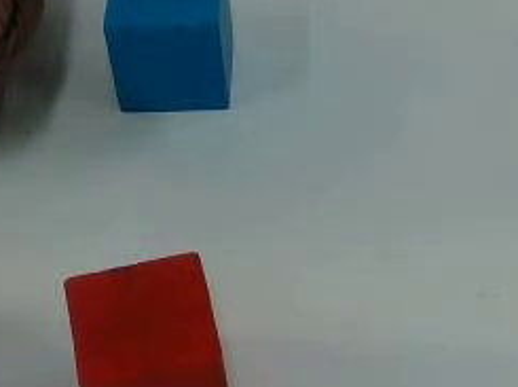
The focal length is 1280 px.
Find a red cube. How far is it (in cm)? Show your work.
Location: (142, 326)
Edge pixels: (79, 373), (218, 344)
Apparent size = sqrt((218 - 79)**2 + (373 - 344)**2) = 142 px
True size ~ 4.6 cm
Depth = focal length * true size / apparent size = 1280 * 4.6 / 142 = 41.5 cm
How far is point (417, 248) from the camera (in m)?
0.51
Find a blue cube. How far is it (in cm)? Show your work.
Location: (168, 20)
Edge pixels: (106, 34), (231, 30)
Apparent size = sqrt((231 - 106)**2 + (34 - 30)**2) = 125 px
True size ~ 5.4 cm
Depth = focal length * true size / apparent size = 1280 * 5.4 / 125 = 55.3 cm
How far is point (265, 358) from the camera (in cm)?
48.1
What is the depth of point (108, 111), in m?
0.58
